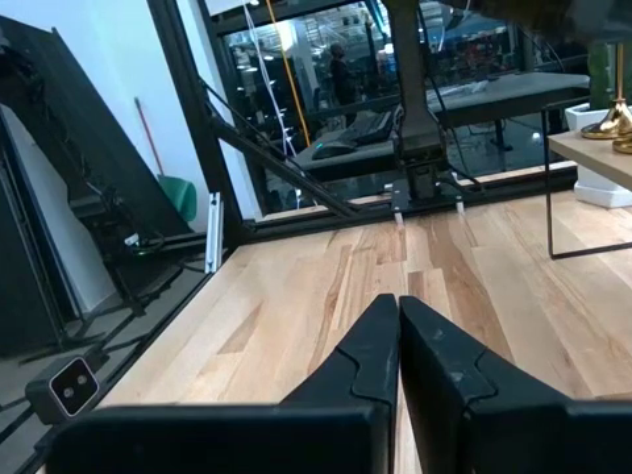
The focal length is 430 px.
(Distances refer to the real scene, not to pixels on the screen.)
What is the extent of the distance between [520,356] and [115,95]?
3.51 meters

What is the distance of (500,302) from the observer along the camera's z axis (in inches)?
16.84

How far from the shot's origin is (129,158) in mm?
3117

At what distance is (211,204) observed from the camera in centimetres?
79.5

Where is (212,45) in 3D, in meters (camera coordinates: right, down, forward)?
(-0.835, -1.571, 3.603)

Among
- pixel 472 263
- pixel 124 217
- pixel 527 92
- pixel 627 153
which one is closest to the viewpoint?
pixel 627 153

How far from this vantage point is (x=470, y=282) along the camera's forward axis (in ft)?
1.58

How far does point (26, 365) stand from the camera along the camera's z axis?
104.67 inches

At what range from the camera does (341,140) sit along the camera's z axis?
123.9cm

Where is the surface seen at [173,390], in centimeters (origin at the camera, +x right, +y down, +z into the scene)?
(-14.0, 15.2, 43.8)

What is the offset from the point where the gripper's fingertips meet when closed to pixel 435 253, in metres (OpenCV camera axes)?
(0.143, 0.004, 0.472)

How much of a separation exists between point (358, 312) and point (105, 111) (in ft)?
10.11

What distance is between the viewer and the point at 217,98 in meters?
0.79

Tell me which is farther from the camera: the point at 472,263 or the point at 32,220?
the point at 32,220

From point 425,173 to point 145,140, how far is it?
3.15 metres

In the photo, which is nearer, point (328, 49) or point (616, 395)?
point (616, 395)

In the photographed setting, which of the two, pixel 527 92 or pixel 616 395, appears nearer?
pixel 616 395

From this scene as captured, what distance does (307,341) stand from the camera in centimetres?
45.7

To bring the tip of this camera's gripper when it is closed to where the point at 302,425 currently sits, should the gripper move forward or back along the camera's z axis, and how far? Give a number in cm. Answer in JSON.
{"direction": "back", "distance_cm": 7.2}

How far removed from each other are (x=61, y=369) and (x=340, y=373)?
44.5 centimetres

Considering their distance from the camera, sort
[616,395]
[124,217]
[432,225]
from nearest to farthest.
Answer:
[616,395] < [432,225] < [124,217]

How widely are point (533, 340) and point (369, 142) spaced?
0.88 meters

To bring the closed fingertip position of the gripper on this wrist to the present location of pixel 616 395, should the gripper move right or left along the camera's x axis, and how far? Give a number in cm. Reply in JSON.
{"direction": "right", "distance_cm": 19.3}

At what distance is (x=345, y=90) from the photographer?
3480 millimetres

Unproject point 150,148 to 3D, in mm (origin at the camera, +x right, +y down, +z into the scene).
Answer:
(-1264, -688, 3453)

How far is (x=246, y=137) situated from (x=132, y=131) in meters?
2.95

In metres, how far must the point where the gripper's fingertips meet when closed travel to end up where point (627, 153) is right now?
0.32
